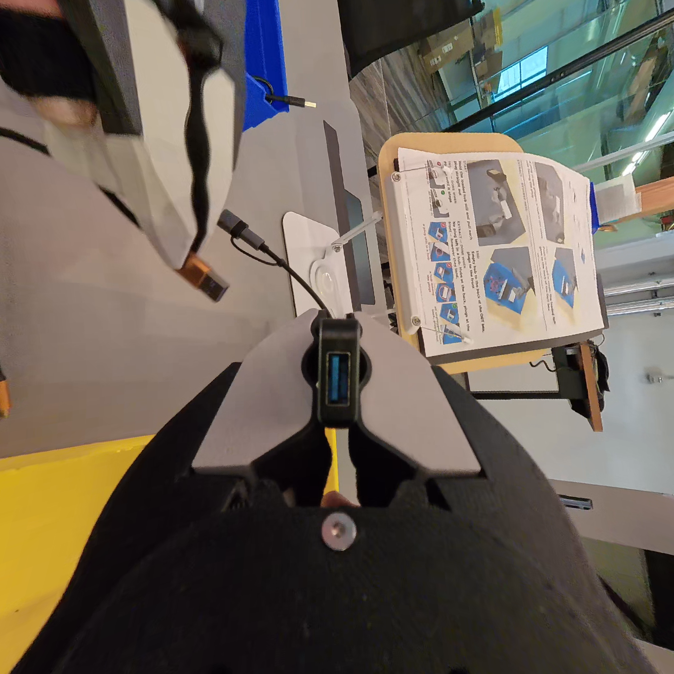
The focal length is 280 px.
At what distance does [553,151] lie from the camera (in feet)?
13.897

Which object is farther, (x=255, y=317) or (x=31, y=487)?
(x=255, y=317)

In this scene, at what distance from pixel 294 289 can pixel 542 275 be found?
0.373 m

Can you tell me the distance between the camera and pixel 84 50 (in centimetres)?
9.3

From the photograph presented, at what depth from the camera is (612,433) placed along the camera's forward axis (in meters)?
3.547

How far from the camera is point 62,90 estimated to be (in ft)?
0.317

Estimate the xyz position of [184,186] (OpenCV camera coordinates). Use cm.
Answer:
(-6.7, -6.6, 12.4)

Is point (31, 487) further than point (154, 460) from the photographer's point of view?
Yes

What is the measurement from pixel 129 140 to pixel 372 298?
1.922 ft

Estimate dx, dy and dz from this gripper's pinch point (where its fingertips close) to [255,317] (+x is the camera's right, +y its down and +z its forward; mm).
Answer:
(-109, -16, 232)

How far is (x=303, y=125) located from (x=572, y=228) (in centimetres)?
50.8

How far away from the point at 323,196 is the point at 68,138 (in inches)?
19.15

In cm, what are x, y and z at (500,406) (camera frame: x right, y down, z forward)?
(237.8, 101.6, 412.4)

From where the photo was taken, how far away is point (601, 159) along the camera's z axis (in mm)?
3008

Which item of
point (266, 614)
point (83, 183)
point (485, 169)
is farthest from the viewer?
point (485, 169)

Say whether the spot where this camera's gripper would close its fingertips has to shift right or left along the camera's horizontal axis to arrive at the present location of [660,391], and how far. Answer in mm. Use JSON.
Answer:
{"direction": "right", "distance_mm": 3777}

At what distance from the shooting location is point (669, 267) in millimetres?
3159

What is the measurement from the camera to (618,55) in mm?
3634

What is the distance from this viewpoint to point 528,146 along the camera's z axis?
14.647 feet

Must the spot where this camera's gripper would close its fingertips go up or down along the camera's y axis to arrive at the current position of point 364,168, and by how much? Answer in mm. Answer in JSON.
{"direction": "up", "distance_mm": 423}

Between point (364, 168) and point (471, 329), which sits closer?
point (471, 329)

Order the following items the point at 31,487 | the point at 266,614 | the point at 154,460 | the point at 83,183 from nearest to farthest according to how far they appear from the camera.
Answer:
the point at 266,614
the point at 154,460
the point at 31,487
the point at 83,183

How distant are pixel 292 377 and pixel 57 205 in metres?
0.277

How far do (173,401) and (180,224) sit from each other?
0.209 meters

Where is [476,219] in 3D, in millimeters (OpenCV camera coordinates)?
(199, -168, 404)

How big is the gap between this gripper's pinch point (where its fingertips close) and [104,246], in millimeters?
240

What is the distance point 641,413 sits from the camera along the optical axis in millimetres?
3399
